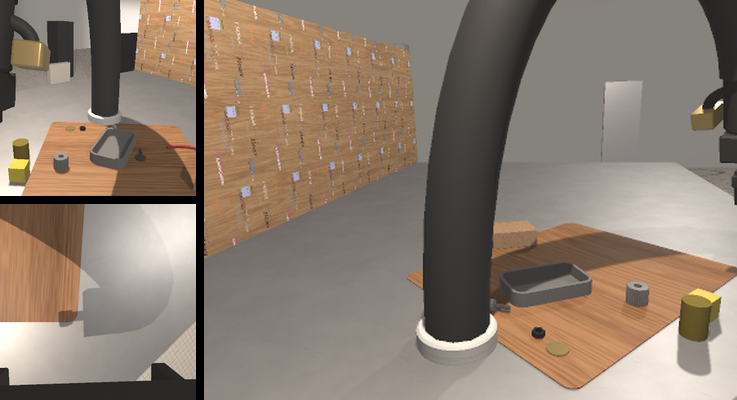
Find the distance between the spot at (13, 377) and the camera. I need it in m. 0.195 m.
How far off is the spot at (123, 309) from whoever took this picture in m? 0.255 m.
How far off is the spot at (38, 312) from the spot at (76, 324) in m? 0.058 m.
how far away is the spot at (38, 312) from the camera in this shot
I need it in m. 0.200 m.
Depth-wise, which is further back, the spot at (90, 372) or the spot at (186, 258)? The spot at (186, 258).
